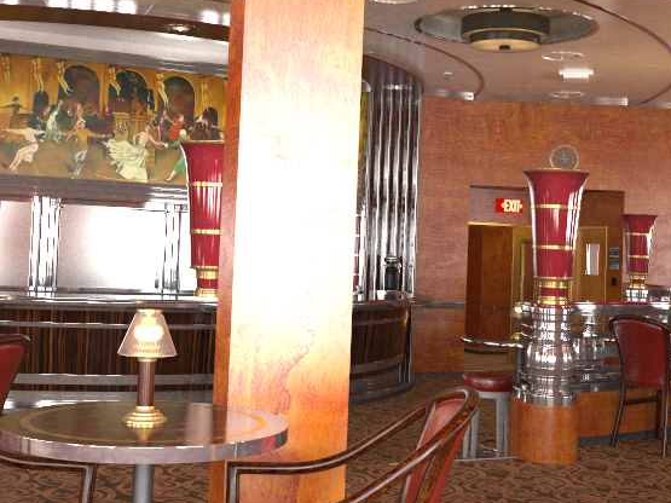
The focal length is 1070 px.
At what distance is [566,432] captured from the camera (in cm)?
591

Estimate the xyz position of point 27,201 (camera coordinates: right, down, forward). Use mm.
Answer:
(-3438, -564, 12062)

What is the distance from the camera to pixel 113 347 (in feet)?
30.8

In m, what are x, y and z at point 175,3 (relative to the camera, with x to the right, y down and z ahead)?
(-1.37, -2.14, 9.21)

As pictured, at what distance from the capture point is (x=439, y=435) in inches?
87.3

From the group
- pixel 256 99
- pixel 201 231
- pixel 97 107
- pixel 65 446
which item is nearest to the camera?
pixel 65 446

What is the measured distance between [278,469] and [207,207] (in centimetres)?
260

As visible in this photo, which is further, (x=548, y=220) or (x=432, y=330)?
(x=432, y=330)

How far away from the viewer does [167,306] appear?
30.3ft

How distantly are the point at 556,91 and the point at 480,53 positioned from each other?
99.9 inches

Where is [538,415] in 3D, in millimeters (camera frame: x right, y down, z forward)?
(1122, 903, 5921)

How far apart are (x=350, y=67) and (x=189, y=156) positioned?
2.33 metres

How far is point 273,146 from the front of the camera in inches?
116

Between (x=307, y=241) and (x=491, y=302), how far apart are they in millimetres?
14161

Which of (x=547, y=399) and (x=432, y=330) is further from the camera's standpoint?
(x=432, y=330)

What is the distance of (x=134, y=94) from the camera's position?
1232cm

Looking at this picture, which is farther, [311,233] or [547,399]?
[547,399]

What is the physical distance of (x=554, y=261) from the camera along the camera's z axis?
5.95 meters

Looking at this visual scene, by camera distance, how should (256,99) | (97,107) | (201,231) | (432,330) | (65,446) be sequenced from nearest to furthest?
(65,446), (256,99), (201,231), (97,107), (432,330)

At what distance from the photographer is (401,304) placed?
438 inches

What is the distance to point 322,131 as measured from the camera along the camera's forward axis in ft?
9.78

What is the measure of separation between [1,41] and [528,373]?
7.90 m

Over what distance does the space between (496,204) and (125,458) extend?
41.6 ft
